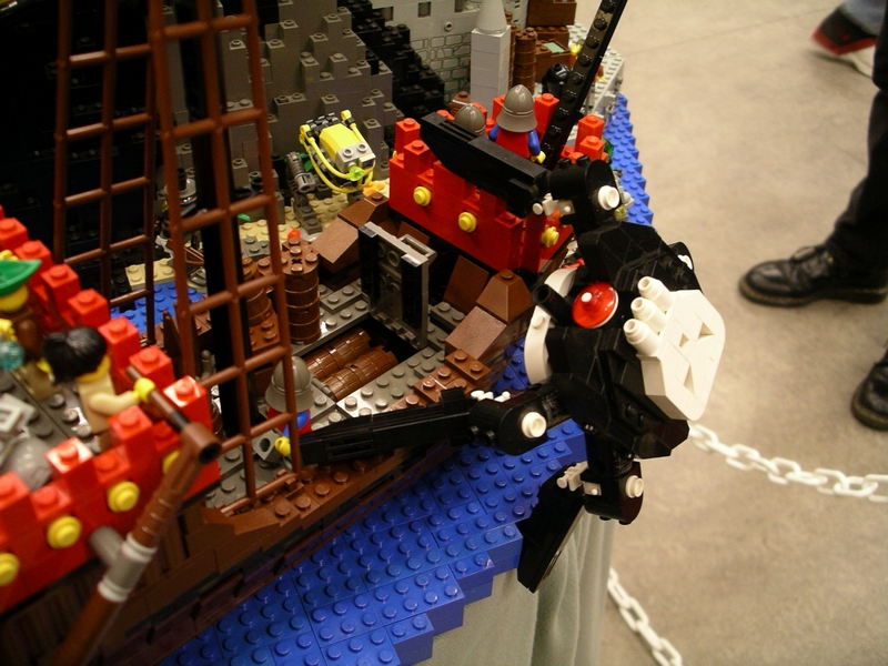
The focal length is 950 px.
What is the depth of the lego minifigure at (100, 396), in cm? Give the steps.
Edges: (43, 341), (110, 442)
Physical span ≈ 3.2 cm
Apparent span = √((110 - 43)² + (442 - 341)²) = 121 px
Distance = focal length × physical span / apparent span = 950 × 3.2 / 121 = 25.1 cm
